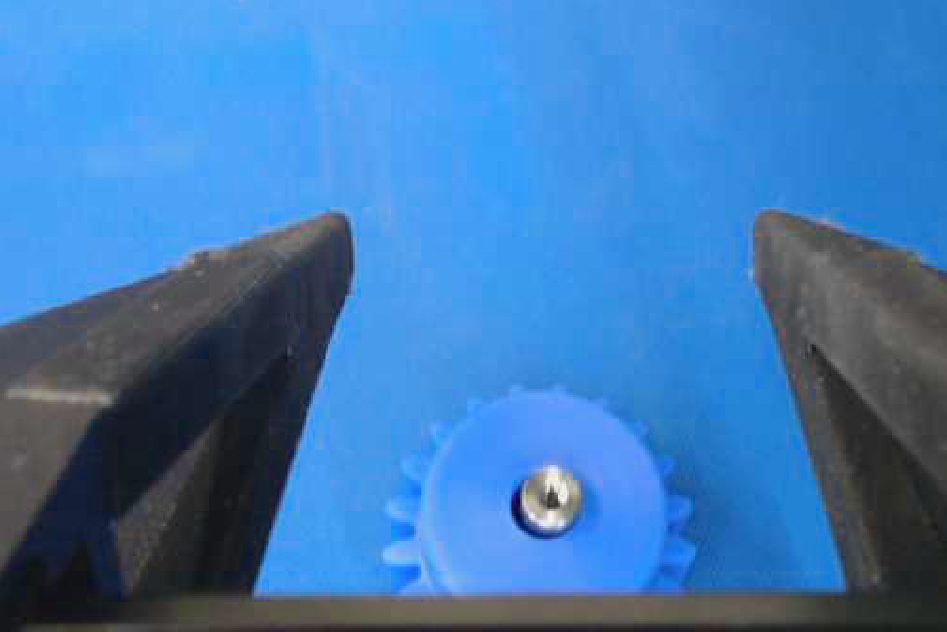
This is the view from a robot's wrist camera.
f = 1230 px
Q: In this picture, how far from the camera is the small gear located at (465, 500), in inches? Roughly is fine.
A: 9 inches
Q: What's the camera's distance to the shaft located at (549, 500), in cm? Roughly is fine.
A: 24 centimetres
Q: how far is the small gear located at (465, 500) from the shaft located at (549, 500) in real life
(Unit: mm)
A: 16 millimetres
